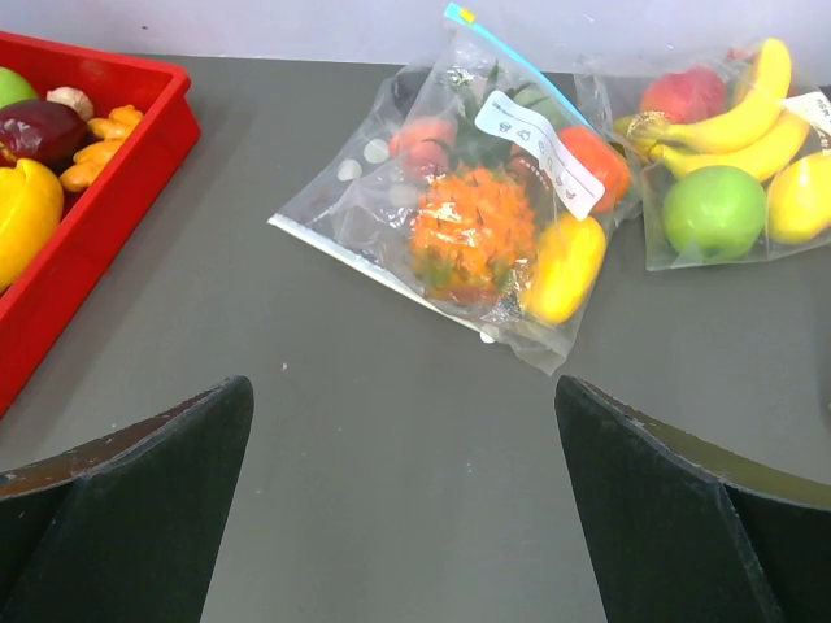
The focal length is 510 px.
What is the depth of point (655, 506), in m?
0.090
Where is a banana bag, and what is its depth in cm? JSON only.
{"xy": [727, 144], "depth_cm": 45.2}
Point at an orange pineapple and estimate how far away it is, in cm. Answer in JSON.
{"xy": [474, 234], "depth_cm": 36.0}
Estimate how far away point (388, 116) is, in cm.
55.4
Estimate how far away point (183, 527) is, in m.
0.104
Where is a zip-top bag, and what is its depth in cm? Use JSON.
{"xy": [520, 214], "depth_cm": 37.4}
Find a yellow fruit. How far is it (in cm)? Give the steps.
Location: (568, 269)
Edges: (547, 321), (580, 220)
Span in the image = √((580 − 547)² + (321 − 220)²) = 106 px
True span ≈ 8.8 cm
Depth = focal length × true span ÷ span in the image = 510 × 8.8 ÷ 106 = 42.3 cm
